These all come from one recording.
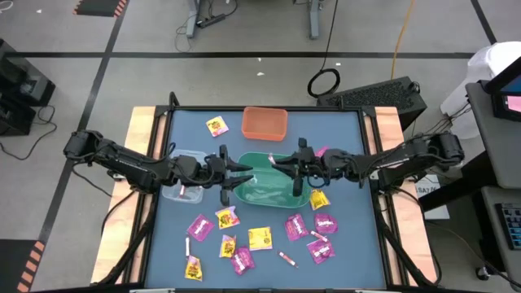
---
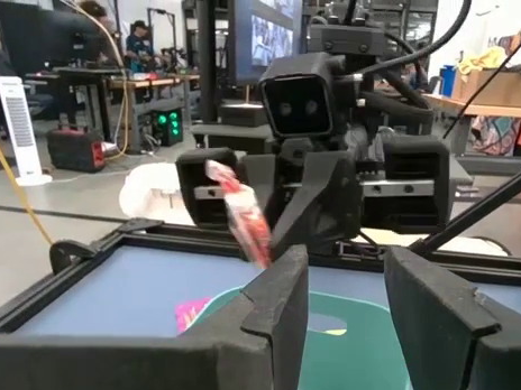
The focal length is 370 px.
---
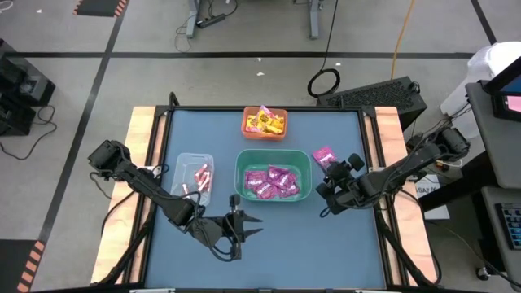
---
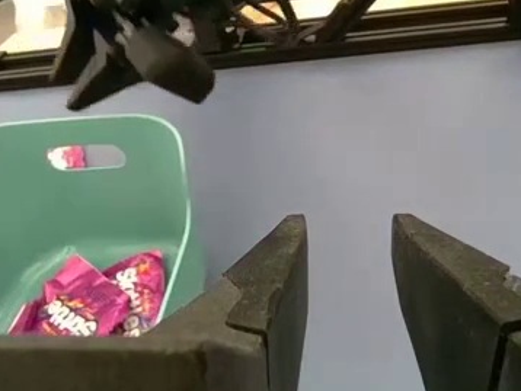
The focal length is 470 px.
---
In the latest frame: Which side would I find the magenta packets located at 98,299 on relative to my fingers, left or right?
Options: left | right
left
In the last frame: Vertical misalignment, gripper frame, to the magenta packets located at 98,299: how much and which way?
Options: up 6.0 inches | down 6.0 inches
down 6.0 inches
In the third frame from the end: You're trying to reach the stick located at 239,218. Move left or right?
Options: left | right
left
